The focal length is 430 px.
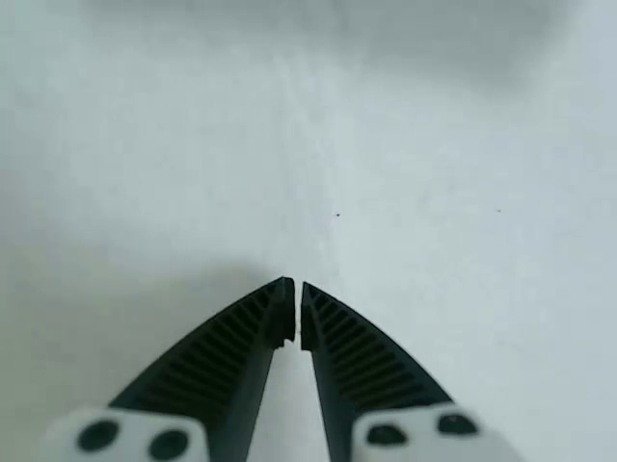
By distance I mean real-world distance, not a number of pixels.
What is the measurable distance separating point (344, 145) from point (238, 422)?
0.086m

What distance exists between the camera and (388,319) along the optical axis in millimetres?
138

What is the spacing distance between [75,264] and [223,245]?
0.135 feet

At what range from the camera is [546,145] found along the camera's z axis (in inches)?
5.89

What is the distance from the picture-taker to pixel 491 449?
0.073 m

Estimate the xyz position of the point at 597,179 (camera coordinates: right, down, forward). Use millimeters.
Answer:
(98, -18, 152)

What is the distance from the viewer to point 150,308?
12.7cm

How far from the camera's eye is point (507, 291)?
0.144m

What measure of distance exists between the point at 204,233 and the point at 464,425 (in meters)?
0.087

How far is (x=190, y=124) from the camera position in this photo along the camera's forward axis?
131mm

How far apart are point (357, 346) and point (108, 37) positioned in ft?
0.374

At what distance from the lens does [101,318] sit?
0.409 feet

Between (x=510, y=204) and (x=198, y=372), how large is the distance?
0.368 feet

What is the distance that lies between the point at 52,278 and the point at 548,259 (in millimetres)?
155

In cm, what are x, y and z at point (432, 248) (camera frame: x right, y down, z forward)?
(3.7, 0.6, 14.1)

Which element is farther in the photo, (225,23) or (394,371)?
(225,23)

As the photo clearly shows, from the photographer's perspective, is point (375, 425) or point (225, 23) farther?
point (225, 23)

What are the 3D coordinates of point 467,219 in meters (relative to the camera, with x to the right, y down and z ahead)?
(0.049, -0.004, 0.144)

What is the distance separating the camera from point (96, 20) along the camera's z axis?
12.9cm

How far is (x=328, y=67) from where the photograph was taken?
139 millimetres

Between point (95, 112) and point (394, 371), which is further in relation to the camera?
point (95, 112)
